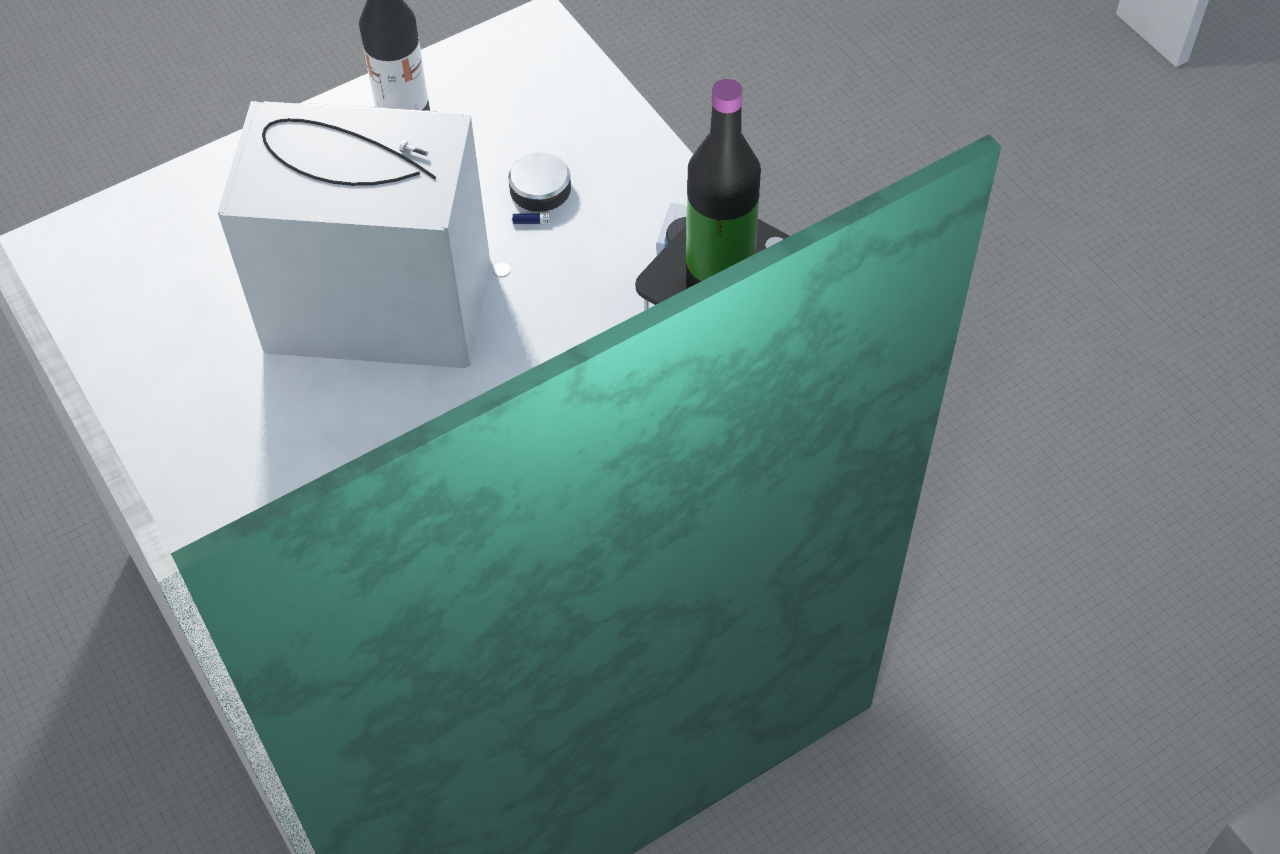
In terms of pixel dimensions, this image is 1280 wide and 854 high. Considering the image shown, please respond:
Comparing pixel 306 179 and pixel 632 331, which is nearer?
pixel 632 331

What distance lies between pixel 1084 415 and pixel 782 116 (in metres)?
0.925

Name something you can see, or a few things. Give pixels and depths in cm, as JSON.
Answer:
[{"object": "battery", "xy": [530, 218], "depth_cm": 236.3}]

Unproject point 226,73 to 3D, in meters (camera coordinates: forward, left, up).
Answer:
(3.741, 0.889, 0.760)

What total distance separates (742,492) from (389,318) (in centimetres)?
50.2

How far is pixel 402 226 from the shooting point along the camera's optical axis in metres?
2.017

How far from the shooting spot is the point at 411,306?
2.143m

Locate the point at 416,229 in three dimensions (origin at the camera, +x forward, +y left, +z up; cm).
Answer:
(201.7, 25.9, 22.9)

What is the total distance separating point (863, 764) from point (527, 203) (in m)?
1.111

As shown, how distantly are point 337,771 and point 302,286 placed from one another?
0.589 m

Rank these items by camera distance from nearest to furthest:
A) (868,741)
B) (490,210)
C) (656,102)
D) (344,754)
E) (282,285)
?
(344,754), (282,285), (490,210), (868,741), (656,102)

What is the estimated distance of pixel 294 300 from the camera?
2.156 m

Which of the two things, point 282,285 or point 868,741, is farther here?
point 868,741

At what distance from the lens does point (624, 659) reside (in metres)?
2.187

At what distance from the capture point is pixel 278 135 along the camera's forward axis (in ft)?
6.886

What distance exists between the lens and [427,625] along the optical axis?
183.3 cm

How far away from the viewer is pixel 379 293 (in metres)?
2.127

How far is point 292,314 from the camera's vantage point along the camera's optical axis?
218.1 centimetres
